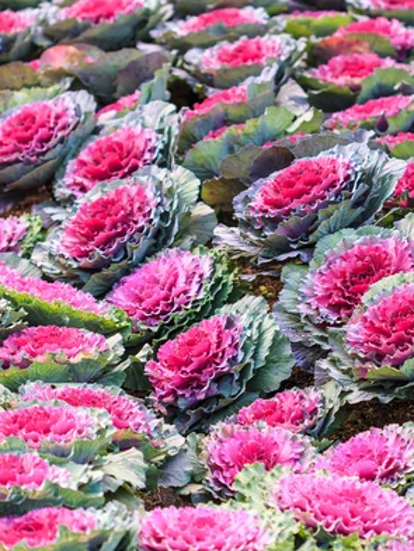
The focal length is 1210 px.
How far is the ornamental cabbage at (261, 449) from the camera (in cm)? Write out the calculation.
Edges: (205, 483), (309, 441)
Real size ≈ 24.7 cm
Apparent size = √((309 - 205)² + (483 - 441)²) = 112 px
Distance = focal length × real size / apparent size = 1210 × 24.7 / 112 = 266.8 cm
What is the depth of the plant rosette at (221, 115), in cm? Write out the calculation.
Edges: (179, 133), (276, 86)
Real size ≈ 36.1 cm
Apparent size = √((276 - 179)² + (133 - 86)²) = 108 px
Distance = focal length × real size / apparent size = 1210 × 36.1 / 108 = 404.5 cm
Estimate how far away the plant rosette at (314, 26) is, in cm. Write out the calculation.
Edges: (275, 20), (353, 20)
Real size ≈ 32.5 cm
Apparent size = 353 - 275 = 78 px
Distance = focal length × real size / apparent size = 1210 × 32.5 / 78 = 504.2 cm
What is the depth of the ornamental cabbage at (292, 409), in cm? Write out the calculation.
Edges: (227, 420), (342, 401)
Real size ≈ 27.7 cm
Apparent size = √((342 - 227)² + (420 - 401)²) = 117 px
Distance = focal length × real size / apparent size = 1210 × 27.7 / 117 = 286.5 cm
